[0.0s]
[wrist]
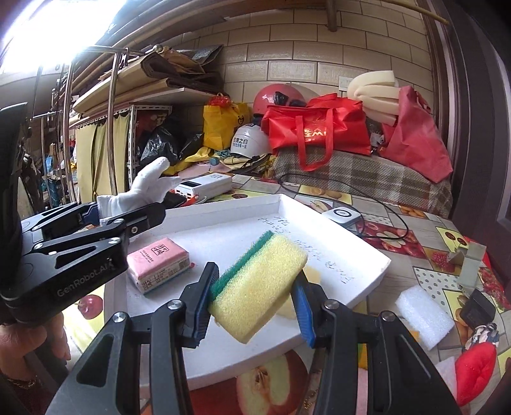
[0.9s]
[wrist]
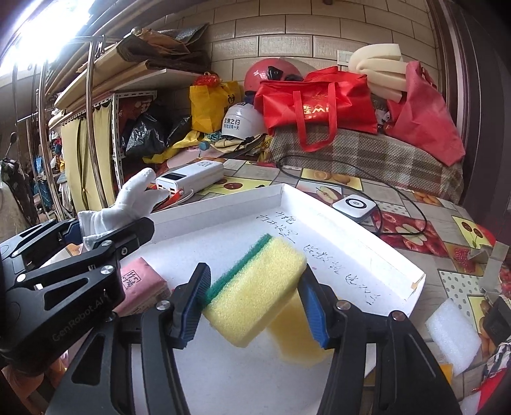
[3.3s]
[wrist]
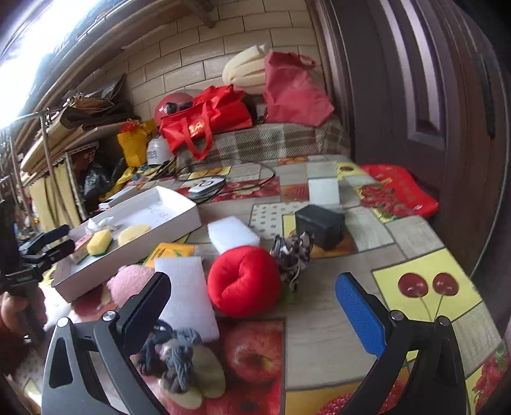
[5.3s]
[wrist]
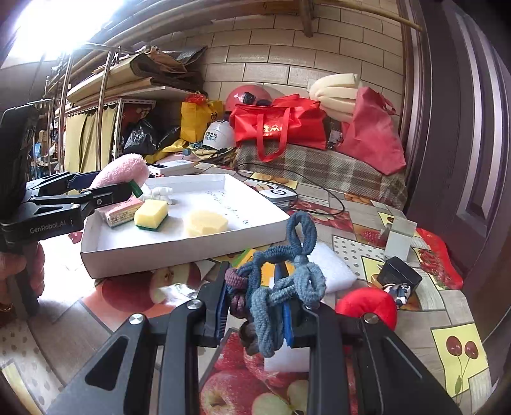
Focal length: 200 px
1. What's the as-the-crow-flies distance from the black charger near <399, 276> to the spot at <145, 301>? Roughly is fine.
32 cm
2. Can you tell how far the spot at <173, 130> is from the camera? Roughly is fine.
93 cm
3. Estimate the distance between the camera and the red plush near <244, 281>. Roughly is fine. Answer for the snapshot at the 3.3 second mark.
16 cm
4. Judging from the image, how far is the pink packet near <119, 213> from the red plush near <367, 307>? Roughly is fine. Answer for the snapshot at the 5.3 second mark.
35 cm
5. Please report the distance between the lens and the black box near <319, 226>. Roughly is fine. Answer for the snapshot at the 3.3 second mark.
24 cm
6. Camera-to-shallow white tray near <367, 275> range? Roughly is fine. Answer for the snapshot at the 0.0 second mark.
22 cm
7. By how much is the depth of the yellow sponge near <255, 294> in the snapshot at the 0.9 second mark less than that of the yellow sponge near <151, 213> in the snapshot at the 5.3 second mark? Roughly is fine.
18 cm
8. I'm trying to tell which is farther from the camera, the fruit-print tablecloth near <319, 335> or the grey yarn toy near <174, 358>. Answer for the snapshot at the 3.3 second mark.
the fruit-print tablecloth
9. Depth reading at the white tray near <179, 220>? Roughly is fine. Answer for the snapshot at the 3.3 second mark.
31 cm
